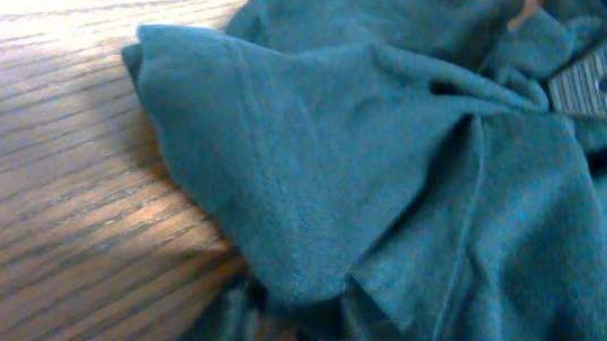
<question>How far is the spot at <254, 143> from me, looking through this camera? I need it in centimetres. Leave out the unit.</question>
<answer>8.7</answer>
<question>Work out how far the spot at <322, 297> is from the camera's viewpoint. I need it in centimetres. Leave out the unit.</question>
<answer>9.0</answer>
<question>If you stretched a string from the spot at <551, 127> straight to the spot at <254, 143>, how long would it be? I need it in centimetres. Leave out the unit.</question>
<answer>11.4</answer>
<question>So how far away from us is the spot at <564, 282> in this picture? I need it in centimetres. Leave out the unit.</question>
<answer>11.1</answer>
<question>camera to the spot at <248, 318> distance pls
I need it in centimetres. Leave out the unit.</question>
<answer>9.1</answer>
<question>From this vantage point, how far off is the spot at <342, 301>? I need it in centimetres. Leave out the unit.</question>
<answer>8.2</answer>
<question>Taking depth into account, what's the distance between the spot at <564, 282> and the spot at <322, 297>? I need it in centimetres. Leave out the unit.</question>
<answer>7.7</answer>
